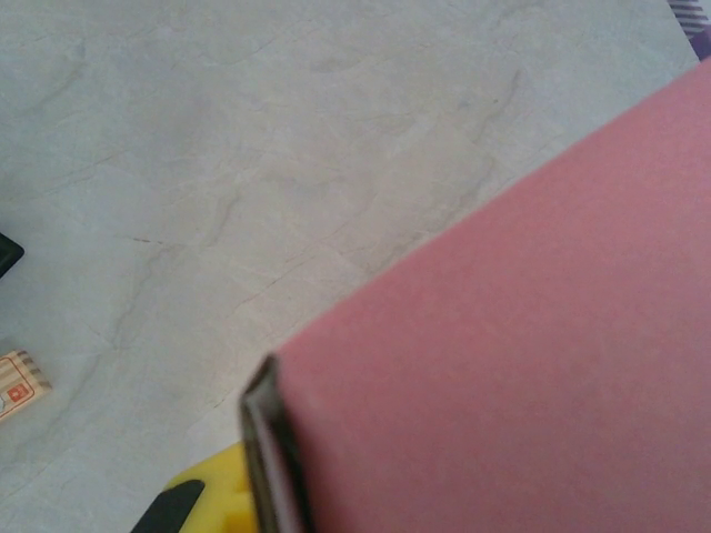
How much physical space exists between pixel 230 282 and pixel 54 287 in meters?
0.103

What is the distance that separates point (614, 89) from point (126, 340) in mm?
487

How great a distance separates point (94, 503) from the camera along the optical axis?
0.247 m

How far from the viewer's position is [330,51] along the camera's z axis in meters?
0.343

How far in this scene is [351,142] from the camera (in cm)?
33.4

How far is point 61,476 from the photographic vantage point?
0.244 meters

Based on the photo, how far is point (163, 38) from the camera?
0.306 m

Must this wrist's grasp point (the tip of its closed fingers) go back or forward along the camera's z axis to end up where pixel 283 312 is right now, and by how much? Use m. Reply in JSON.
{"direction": "forward", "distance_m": 0.204}

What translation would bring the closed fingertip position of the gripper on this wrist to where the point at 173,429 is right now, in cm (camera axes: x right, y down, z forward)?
(-10.8, 6.3, 17.2)

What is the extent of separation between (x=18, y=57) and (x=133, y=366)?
21.1 cm

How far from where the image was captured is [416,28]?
0.371m

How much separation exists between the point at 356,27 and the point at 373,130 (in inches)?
3.58

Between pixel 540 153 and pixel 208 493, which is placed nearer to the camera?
pixel 208 493

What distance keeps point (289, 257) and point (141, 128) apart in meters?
0.131

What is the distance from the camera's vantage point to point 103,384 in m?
0.258

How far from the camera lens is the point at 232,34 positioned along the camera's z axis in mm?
322

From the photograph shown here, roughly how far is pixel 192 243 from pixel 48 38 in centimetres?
16.5

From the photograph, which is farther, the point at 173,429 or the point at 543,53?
the point at 543,53

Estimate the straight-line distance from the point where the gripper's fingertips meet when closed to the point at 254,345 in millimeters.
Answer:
205

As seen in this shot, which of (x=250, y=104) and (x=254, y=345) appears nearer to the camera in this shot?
(x=254, y=345)

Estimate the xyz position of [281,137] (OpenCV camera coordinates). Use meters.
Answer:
(-0.049, -0.096, 0.319)

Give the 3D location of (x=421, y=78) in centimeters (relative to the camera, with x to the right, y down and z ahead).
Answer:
(6.1, -15.9, 36.4)

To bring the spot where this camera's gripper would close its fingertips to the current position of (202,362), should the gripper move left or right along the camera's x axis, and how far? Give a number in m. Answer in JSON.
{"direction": "left", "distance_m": 0.094}

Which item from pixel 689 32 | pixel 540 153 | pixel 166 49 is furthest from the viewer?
pixel 689 32

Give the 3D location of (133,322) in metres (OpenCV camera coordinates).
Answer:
(-0.133, 0.034, 0.269)

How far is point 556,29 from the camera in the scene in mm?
420

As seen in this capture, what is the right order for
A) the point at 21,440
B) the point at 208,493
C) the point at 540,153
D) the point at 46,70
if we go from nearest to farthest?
the point at 208,493 → the point at 21,440 → the point at 46,70 → the point at 540,153
